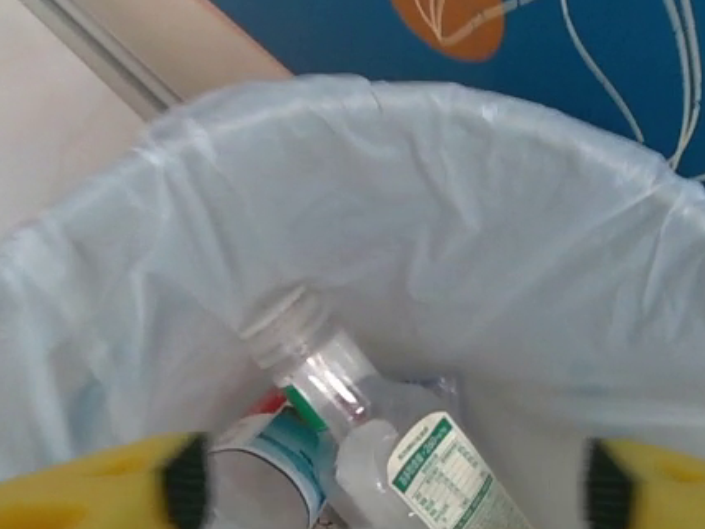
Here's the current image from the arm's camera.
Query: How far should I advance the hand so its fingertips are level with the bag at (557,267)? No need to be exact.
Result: 149 mm
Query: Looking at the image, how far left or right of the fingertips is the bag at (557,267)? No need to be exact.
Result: right 62 mm
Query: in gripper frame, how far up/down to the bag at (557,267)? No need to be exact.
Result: down 51 mm
